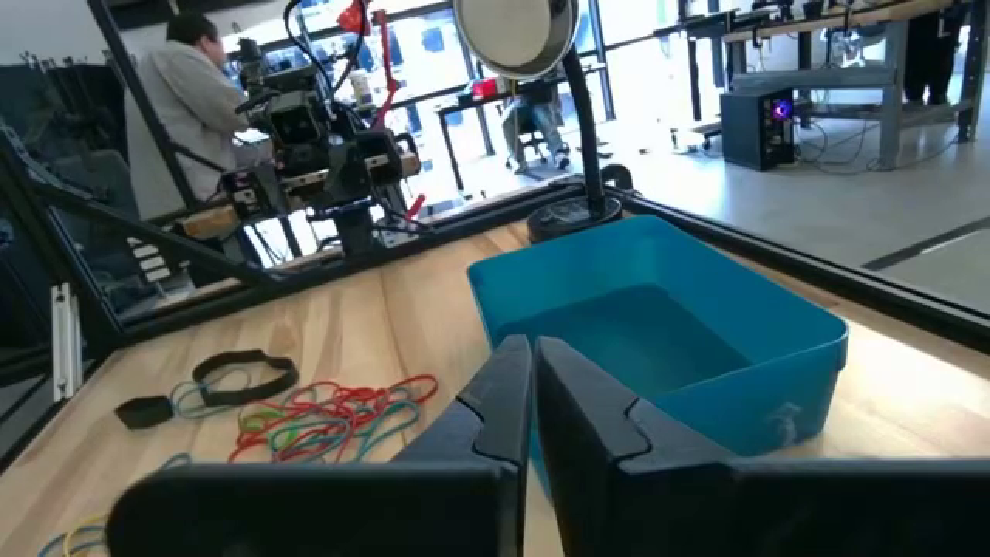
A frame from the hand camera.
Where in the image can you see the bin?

[665, 348]

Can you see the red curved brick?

No.

